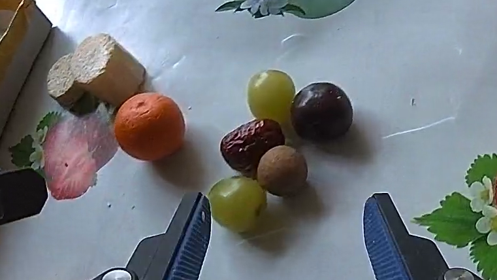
Prompt: A pointer held at the dark date-like fruit near (323, 112) should indicate the orange near (149, 122). Which way in the image does it aim horizontally, right or left?
Response: Left

Prompt: Starting at the dark date-like fruit near (323, 112) in the picture, which horizontal direction leads toward the orange near (149, 122), left or right?
Response: Left

